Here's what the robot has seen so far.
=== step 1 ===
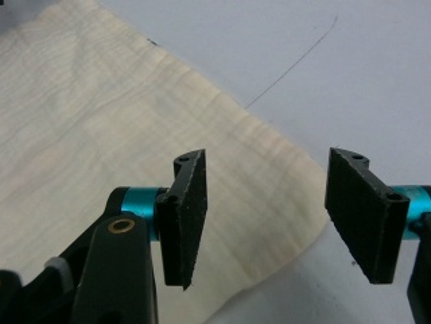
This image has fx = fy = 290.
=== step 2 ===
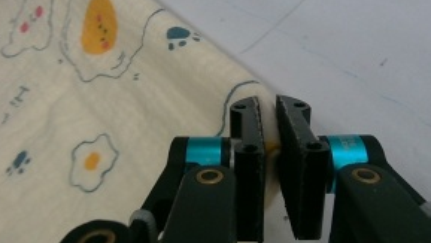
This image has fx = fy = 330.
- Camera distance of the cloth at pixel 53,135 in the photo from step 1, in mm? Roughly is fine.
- Around 197 mm.
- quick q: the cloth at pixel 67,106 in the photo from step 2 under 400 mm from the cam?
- Yes.
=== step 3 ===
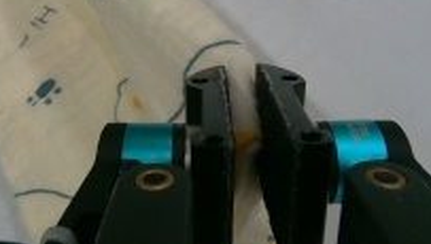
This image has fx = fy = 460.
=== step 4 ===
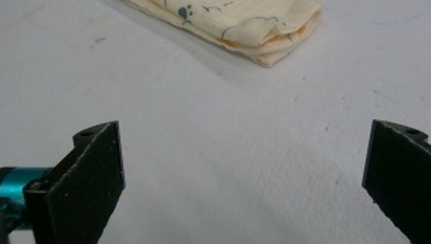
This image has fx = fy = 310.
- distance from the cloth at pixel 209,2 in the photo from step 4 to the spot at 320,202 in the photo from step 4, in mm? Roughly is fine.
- approx 164 mm
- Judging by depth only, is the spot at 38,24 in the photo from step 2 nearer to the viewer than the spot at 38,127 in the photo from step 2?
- No.
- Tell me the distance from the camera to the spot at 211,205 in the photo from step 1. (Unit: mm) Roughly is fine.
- That's 146 mm.
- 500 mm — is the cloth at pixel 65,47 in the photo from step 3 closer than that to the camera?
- Yes.
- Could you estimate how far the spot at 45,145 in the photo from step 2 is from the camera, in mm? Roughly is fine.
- Around 183 mm.
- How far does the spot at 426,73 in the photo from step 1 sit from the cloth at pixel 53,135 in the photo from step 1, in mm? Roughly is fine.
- It's about 228 mm.
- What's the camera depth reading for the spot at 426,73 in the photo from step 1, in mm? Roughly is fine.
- It's roughly 152 mm from the lens.
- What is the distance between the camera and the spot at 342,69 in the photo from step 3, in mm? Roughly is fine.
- Roughly 167 mm.
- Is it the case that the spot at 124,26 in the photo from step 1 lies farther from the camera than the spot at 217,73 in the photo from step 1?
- Yes.
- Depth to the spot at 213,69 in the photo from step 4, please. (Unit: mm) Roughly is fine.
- The spot at 213,69 in the photo from step 4 sits about 216 mm away.
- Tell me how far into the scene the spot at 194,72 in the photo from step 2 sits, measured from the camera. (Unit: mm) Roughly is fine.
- Approximately 137 mm.
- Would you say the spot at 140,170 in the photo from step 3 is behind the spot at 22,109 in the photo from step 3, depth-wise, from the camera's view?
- No.
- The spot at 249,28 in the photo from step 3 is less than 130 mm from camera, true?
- No.
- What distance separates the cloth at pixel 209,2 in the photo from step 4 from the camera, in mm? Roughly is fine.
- It's about 234 mm away.
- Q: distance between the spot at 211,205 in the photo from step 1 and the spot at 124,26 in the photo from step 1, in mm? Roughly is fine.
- Just about 175 mm.
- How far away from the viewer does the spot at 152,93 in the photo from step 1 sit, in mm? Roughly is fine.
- Around 194 mm.
